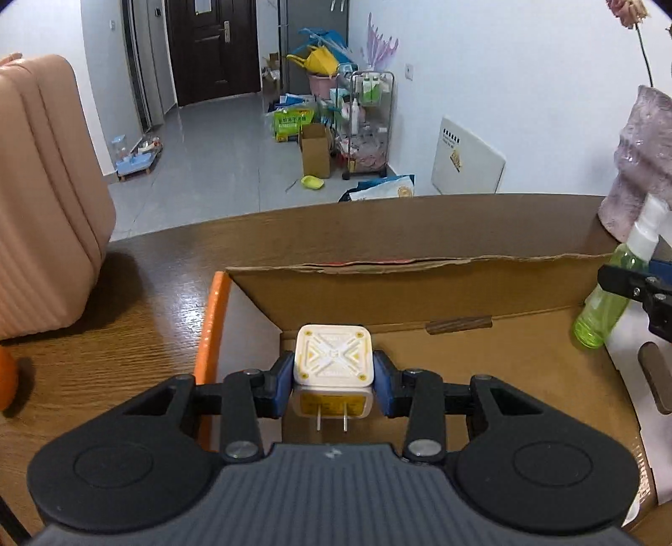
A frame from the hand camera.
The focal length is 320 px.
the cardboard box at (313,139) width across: 0.16 m
